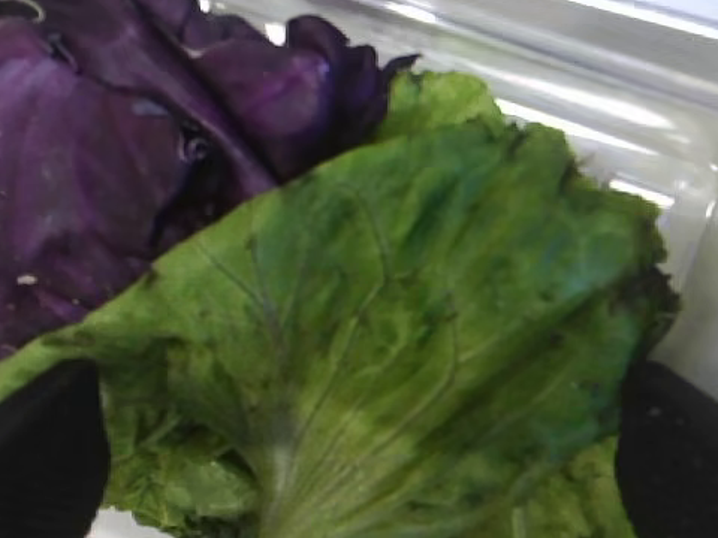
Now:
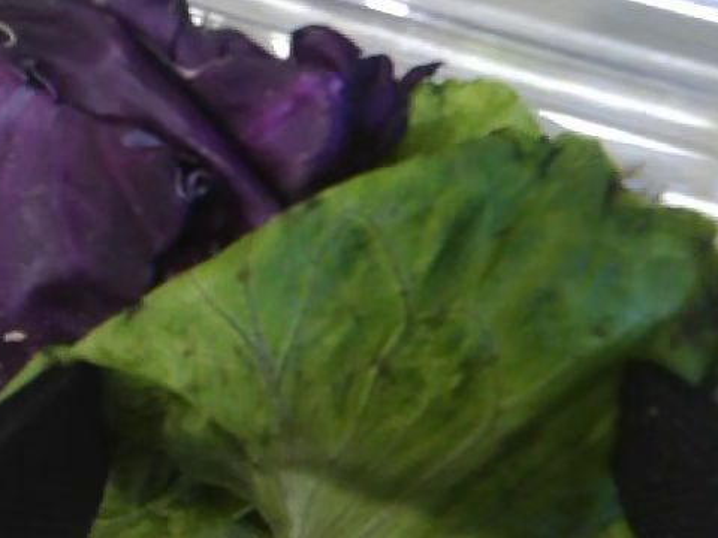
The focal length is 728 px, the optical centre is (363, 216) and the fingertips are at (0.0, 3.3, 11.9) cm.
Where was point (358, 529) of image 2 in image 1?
[334, 477]
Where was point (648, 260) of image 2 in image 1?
[593, 236]
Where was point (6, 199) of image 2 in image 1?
[27, 157]
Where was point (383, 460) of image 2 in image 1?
[358, 406]
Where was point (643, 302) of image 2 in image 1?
[586, 272]
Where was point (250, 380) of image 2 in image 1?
[257, 334]
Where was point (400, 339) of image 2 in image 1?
[377, 295]
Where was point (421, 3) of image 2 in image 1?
[408, 1]
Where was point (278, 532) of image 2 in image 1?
[266, 481]
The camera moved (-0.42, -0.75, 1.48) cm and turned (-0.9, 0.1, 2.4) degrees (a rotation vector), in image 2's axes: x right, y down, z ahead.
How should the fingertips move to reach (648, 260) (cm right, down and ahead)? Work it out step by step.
Match in image 1: (593, 236)
Lens distortion: small
Without the rotation = (593, 236) rotated by (0.9, -0.1, -2.4) degrees = (592, 215)
Shift in x = 592 - 648 = -56 px
Pixels from centre = 592 - 363 = 229 px
Depth = (focal length × move right - pixels from centre × move ahead) / shift = (728 × (-0.42) - 229 × 1.48) / (-56) = (-305.76 - 338.92) / (-56) = -644.68 / (-56) = 11.5 cm
Right of the camera = (x - centre x) × depth / focal length = (648 - 363) × 11.5 / 728 = 4.5 cm
Down from the camera = (y - centre y) × depth / focal length = (260 - 216) × 11.5 / 728 = 0.7 cm
From the fingertips = (right, down, depth) - fingertips = (4.5, 0.7, 11.5) - (0.0, 3.3, 11.9) = (4.5, -2.6, -0.4) cm
Would the fingertips close on that exact spot? no
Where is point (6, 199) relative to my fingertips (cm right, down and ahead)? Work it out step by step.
Match in image 1: (27, 157)
Lens distortion: small
Without the rotation = (27, 157) rotated by (0.9, -0.1, -2.4) degrees = (23, 160)
Shift in y = 160 - 199 = -39 px
Pixels from centre = 160 - 216 = -56 px
Depth = (focal length × move down - pixels from centre × move ahead) / shift = (728 × (-0.75) - (-56) × 1.48) / (-39) = (-546 - (-82.88)) / (-39) = -463.12 / (-39) = 11.9 cm
Right of the camera = (x - centre x) × depth / focal length = (6 - 363) × 11.9 / 728 = -5.8 cm
Down from the camera = (y - centre y) × depth / focal length = (199 - 216) × 11.9 / 728 = -0.3 cm
From the fingertips = (right, down, depth) - fingertips = (-5.8, -0.3, 11.9) - (0.0, 3.3, 11.9) = (-5.8, -3.6, 0.0) cm
Would the fingertips close on that exact spot? no
